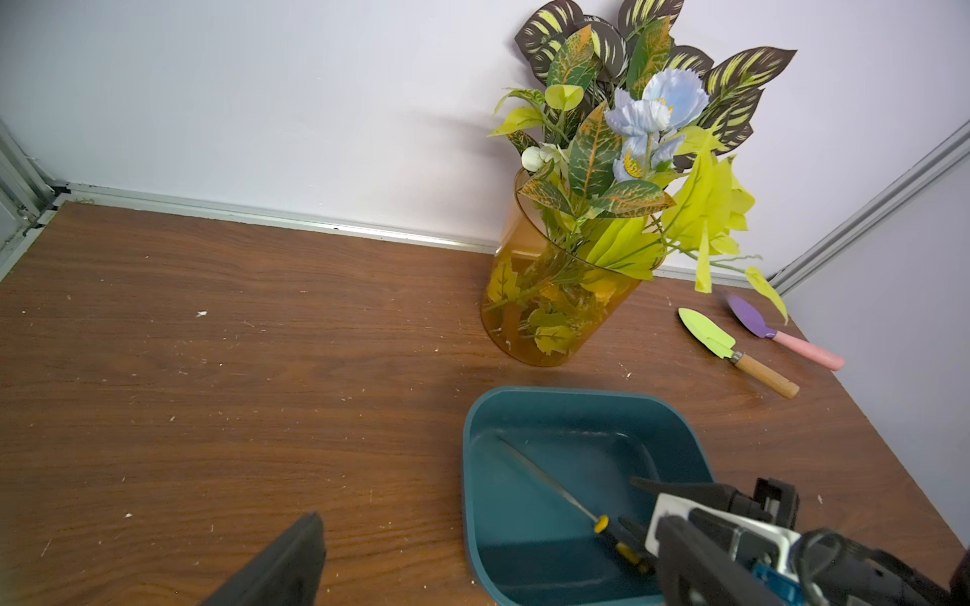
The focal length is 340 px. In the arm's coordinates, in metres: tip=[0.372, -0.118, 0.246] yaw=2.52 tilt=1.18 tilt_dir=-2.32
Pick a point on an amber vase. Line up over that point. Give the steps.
Amber vase: pixel (550, 297)
Going straight down, the gripper lands at: (402, 594)
Error right in the picture ≈ 0.110 m
Error up in the picture ≈ 0.233 m
Picture right, in the arm's axes = (cos(yaw), sin(yaw)) = (cos(2.52), sin(2.52)) = (-0.813, 0.582)
Picture up, in the arm's axes = (-sin(yaw), cos(yaw)) = (-0.582, -0.813)
Move = error right × picture right + error up × picture up = 0.110 × (-0.813, 0.582) + 0.233 × (-0.582, -0.813) = (-0.225, -0.125) m
Target = tip + move = (0.372, -0.118) + (-0.225, -0.125) = (0.147, -0.243) m
Length of the move = √((-0.225)² + (-0.125)²) = 0.257 m
Lined up to begin with (within 0.02 m)? 0.257 ≥ 0.02, so no
